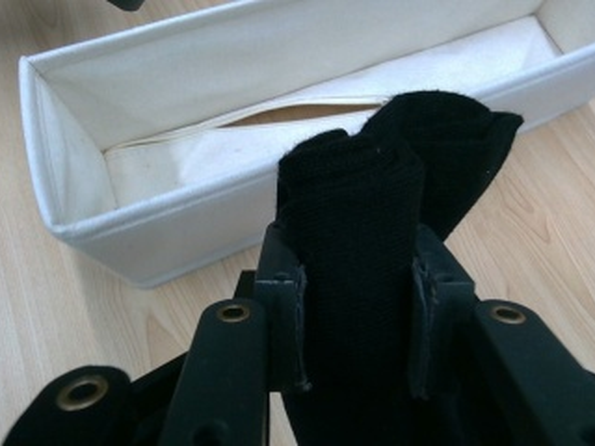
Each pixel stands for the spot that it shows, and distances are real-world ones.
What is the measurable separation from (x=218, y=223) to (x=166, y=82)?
0.318 feet

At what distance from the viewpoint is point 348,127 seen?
0.290 metres

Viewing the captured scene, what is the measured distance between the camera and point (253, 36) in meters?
0.242

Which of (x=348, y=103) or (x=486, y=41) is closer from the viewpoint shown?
(x=348, y=103)

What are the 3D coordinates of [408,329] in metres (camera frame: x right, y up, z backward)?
(0.024, -0.023, -0.087)

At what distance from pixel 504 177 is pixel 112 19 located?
346 mm

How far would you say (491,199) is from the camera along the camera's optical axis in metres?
0.305

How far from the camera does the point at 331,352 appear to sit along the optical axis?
0.289 ft

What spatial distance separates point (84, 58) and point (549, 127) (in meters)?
0.343

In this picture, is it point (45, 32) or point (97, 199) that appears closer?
point (97, 199)

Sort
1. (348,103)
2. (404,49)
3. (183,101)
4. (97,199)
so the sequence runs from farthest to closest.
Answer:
1. (404,49)
2. (348,103)
3. (183,101)
4. (97,199)

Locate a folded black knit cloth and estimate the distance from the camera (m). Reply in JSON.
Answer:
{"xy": [382, 203], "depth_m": 0.083}

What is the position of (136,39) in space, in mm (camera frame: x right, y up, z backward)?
(-83, 95, -211)

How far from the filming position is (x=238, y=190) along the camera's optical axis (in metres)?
0.194

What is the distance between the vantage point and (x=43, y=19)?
33.5 centimetres

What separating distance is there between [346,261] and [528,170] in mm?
294

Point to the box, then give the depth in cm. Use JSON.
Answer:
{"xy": [196, 158], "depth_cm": 28.2}

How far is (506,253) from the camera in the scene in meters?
0.290

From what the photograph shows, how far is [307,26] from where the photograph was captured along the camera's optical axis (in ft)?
0.834
